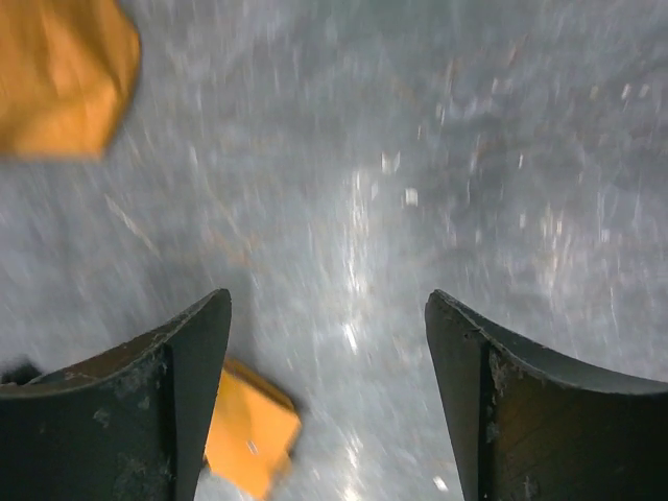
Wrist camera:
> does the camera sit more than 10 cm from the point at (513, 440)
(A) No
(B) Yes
A
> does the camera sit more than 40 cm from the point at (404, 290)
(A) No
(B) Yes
A
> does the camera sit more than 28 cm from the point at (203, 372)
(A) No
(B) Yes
A
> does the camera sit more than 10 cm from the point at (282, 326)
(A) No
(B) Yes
B
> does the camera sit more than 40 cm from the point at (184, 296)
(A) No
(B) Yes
A
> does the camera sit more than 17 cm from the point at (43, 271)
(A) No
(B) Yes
B
